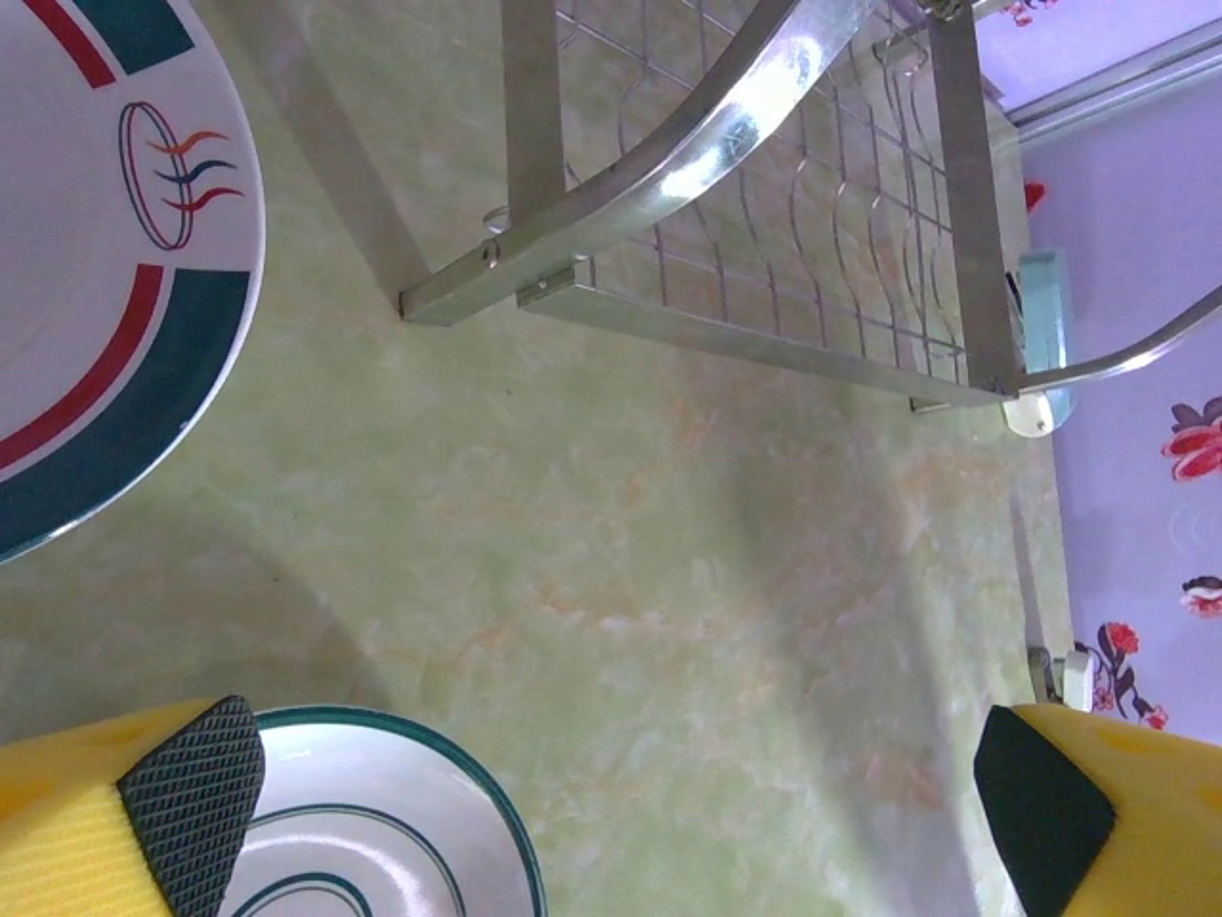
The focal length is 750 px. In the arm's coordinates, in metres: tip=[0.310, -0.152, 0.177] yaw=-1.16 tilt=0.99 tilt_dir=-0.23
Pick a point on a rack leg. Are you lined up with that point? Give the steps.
Rack leg: pixel (545, 115)
Where the gripper would land, going straight down: (234, 650)
Offset right in the picture: about 0.050 m
Offset up in the picture: about 0.163 m
Picture right, in the arm's axes = (cos(yaw), sin(yaw)) = (cos(-1.16), sin(-1.16)) = (0.399, -0.917)
Picture up, in the arm's axes = (-sin(yaw), cos(yaw)) = (0.917, 0.399)
Move = offset right * picture right + offset up * picture up = 0.050 * (0.399, -0.917) + 0.163 * (0.917, 0.399) = (0.169, 0.019) m
Target = tip + move = (0.310, -0.152) + (0.169, 0.019) = (0.479, -0.133) m
Length of the move = sqrt(0.169^2 + 0.019^2) = 0.170 m
Lined up (within 0.02 m)? 0.170 >= 0.02, so no
